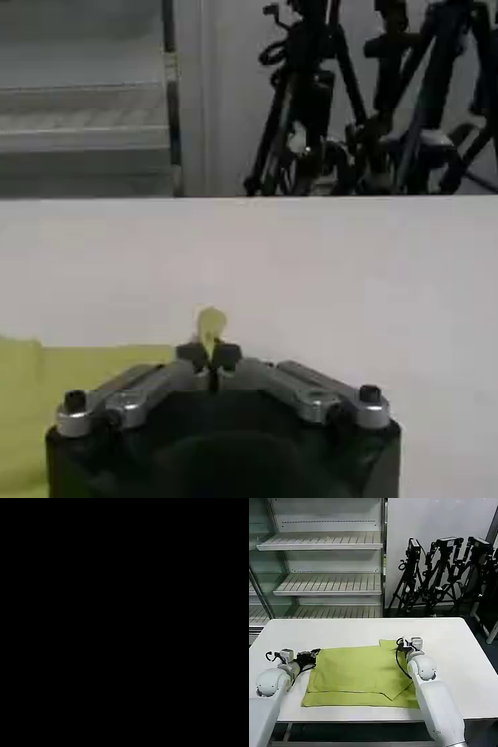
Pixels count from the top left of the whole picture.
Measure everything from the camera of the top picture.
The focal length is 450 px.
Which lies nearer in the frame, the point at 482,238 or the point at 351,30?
the point at 482,238

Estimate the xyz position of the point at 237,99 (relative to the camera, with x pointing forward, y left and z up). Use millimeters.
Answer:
(1240, 35, 409)

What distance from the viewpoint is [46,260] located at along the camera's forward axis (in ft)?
0.950

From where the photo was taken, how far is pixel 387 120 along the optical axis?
0.918 meters

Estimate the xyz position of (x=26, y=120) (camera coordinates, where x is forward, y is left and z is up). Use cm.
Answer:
(85.5, 44.7, 25.7)

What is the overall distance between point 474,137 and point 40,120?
3.152ft

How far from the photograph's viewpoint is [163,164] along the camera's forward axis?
116.2 centimetres

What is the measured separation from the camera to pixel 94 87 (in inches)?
42.53

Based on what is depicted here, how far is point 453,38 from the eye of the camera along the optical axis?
88.1 centimetres

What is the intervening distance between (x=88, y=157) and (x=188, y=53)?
37.1cm

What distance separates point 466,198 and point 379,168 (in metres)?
0.600

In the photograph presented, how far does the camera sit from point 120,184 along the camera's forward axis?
47.03 inches

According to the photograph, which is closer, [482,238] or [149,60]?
[482,238]

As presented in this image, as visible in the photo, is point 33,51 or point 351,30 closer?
point 33,51

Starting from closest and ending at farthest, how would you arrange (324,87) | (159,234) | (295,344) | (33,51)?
(295,344) < (159,234) < (324,87) < (33,51)

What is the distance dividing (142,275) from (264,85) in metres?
1.053

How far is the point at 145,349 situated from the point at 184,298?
0.153 ft

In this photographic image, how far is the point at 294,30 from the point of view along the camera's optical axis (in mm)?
864

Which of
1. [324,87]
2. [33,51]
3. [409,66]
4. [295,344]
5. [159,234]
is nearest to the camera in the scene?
[295,344]

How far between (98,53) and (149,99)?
22.0cm

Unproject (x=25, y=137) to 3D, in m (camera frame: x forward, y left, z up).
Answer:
(0.775, 0.407, 0.203)

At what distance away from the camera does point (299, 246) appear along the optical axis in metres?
0.310

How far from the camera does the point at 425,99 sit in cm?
90.8
